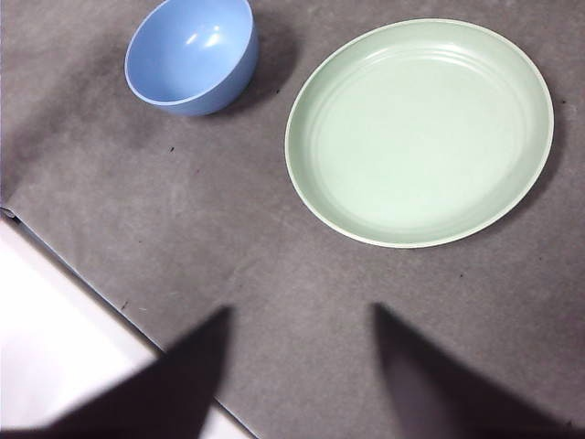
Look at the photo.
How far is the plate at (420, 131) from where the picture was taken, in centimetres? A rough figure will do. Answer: I'd say 34 cm.
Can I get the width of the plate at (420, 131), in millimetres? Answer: Best guess: 198 mm.
